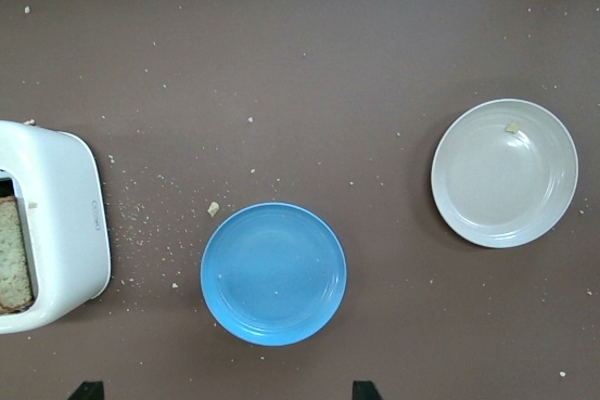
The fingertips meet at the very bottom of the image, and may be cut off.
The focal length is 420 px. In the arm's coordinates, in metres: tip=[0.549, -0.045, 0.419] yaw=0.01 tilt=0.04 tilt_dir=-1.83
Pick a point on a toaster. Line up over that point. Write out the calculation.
Toaster: pixel (58, 222)
Where the gripper would land: (252, 236)
Error right in the picture ≈ -0.203 m
Error up in the picture ≈ 0.037 m
Picture right, in the arm's axes = (cos(yaw), sin(yaw)) = (cos(0.01), sin(0.01)) = (1.000, 0.010)
Picture up, in the arm's axes = (-sin(yaw), cos(yaw)) = (-0.010, 1.000)
Move = error right · picture right + error up · picture up = -0.203 · (1.000, 0.010) + 0.037 · (-0.010, 1.000) = (-0.203, 0.035) m
New position = tip + move = (0.549, -0.045) + (-0.203, 0.035) = (0.346, -0.010) m
Distance to move = √((-0.203)² + 0.035²) = 0.206 m
Already lined up (within 0.02 m)? 0.206 ≥ 0.02, so no
